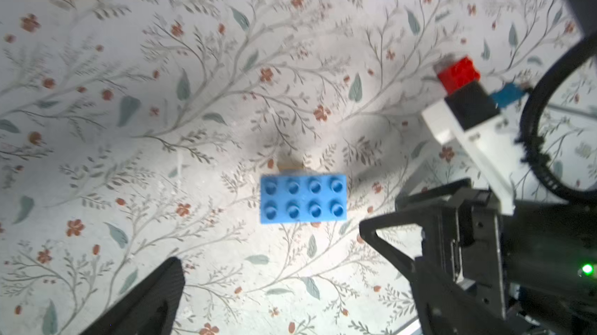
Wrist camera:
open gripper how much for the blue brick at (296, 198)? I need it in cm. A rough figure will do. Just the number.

3

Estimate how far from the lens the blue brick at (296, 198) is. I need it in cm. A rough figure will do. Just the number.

17

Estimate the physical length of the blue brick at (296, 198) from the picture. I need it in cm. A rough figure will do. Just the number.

6

